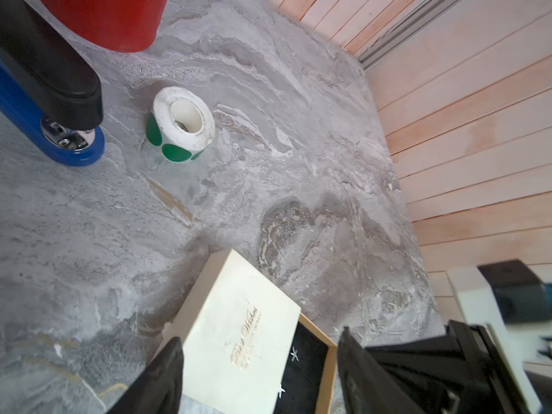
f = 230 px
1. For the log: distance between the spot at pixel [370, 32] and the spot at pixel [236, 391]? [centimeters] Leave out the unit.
72.6
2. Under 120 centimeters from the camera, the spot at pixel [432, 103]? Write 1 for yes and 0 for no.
1
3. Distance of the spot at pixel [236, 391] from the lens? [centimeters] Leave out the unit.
15.6
